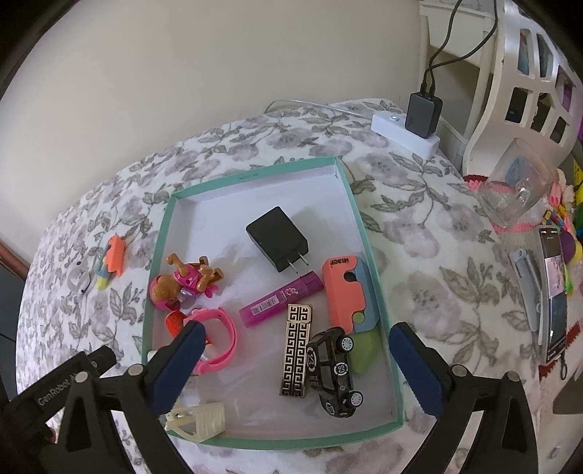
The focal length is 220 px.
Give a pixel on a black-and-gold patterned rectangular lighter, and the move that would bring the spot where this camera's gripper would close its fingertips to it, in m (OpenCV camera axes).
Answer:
(297,354), offset (0.000, 0.042, 0.041)

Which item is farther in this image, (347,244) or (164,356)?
(347,244)

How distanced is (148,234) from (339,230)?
27.7cm

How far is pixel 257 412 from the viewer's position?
16.4 cm

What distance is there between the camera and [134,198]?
0.343 m

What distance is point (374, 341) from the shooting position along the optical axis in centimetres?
16.9

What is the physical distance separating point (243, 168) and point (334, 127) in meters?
0.176

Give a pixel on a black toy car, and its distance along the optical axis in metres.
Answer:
(337, 372), 0.144 metres

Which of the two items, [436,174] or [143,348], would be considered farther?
[436,174]

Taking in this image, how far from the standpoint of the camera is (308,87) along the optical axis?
388mm

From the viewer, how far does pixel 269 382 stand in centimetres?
17.6

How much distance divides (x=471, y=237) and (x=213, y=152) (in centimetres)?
42.8

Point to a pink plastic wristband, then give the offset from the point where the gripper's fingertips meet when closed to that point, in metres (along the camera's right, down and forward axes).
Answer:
[222, 339], offset (-0.071, 0.043, 0.070)

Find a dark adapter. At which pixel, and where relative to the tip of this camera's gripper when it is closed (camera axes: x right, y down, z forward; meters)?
(408, 126), offset (0.172, -0.237, 0.140)

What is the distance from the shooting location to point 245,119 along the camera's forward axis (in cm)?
40.7

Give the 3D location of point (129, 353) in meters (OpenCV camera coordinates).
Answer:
(-0.206, 0.120, 0.204)

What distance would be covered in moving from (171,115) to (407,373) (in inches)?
23.16

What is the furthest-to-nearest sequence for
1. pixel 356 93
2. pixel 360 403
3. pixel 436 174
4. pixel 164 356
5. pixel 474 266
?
pixel 356 93 → pixel 436 174 → pixel 474 266 → pixel 360 403 → pixel 164 356

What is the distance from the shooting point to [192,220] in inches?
11.04

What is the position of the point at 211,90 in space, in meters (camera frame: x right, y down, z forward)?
(-0.180, -0.357, 0.359)

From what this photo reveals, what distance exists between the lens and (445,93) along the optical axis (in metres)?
0.376
